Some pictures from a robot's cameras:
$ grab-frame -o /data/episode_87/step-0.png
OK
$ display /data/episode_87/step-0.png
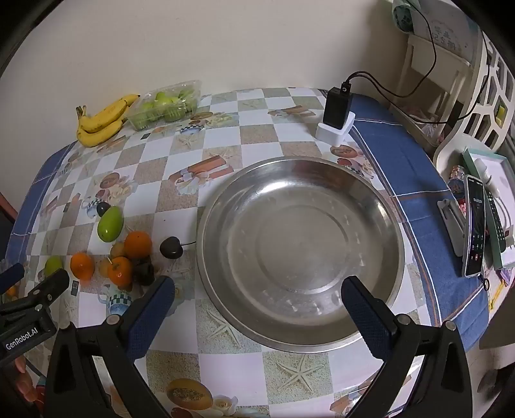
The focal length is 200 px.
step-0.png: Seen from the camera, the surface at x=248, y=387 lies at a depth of 14.7 centimetres.
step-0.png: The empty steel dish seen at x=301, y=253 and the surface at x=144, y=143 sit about 37.9 centimetres from each other.
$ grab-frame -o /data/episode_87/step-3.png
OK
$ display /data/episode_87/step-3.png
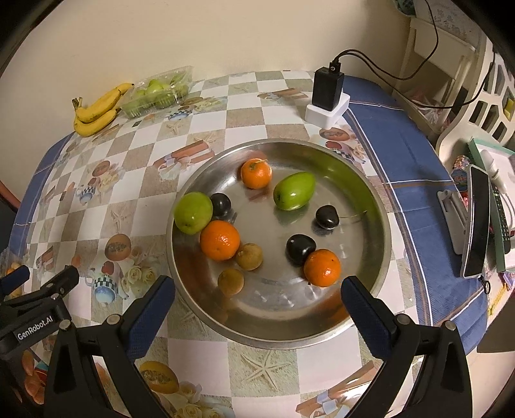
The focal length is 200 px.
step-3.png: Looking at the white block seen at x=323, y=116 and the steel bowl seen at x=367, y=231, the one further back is the white block.
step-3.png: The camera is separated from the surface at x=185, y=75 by 33.8 centimetres.
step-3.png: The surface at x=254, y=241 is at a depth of 21.7 centimetres.
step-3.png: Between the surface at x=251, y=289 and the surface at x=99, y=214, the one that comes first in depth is the surface at x=251, y=289.
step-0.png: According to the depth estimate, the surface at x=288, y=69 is 41.0 centimetres from the camera.
